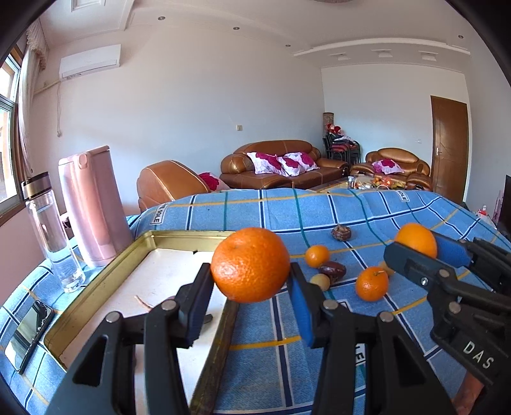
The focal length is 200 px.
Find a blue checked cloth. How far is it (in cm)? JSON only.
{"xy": [270, 372], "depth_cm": 14.1}
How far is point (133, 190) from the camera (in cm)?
208.8
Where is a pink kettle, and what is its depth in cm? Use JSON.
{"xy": [100, 226], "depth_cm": 25.0}
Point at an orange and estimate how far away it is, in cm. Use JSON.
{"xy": [251, 264], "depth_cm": 9.8}
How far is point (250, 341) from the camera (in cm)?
17.9
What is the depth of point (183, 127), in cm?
225.0
